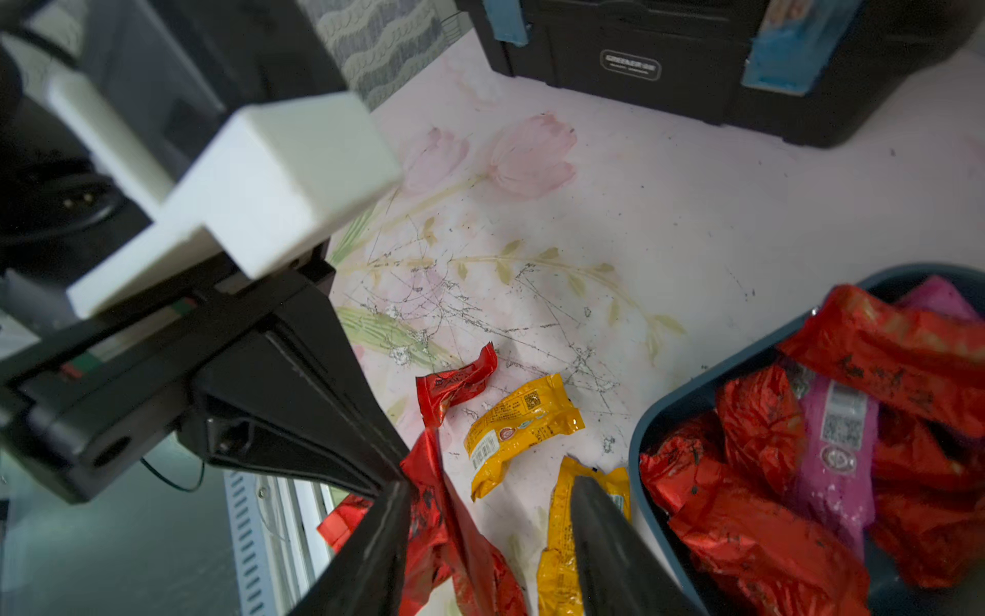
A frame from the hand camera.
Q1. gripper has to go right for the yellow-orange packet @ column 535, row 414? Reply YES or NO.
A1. YES.

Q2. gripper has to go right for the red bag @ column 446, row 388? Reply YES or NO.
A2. NO.

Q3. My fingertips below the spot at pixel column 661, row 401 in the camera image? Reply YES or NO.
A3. YES.

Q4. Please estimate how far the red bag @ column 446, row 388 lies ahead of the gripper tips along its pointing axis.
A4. The remaining forward travel before the fingers are even with the red bag @ column 446, row 388 is 0.189 meters.

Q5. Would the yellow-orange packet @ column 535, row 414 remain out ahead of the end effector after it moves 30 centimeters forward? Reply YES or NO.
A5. NO.

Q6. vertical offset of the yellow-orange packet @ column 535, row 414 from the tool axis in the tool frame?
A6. The TCP, moving up or down in the tool frame to center on the yellow-orange packet @ column 535, row 414, needs to go 0.114 meters down.

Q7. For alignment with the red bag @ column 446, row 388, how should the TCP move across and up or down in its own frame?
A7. The alignment correction needed for the red bag @ column 446, row 388 in gripper coordinates is 0.040 meters left and 0.119 meters down.

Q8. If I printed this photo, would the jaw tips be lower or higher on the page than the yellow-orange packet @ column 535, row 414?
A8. The jaw tips are lower in the photo.

